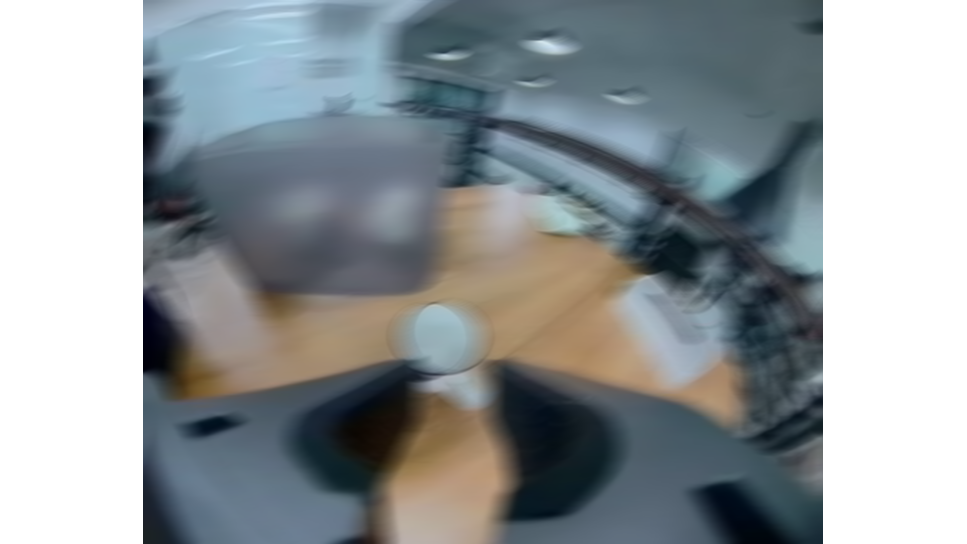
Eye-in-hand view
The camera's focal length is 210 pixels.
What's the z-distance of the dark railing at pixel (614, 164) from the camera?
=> 0.81 m
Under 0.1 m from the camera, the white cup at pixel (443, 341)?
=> no
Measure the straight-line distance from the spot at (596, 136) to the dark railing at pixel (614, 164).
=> 5.70 m
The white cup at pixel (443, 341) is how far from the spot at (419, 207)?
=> 0.14 m
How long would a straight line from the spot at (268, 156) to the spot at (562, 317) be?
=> 0.46 m
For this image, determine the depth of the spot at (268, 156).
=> 0.12 m
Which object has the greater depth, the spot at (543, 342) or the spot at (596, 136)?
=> the spot at (596, 136)
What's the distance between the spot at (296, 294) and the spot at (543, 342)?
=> 0.40 m
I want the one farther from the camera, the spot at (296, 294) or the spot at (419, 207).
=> the spot at (296, 294)
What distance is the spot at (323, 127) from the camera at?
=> 0.27 m
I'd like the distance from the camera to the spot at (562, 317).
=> 0.37 m
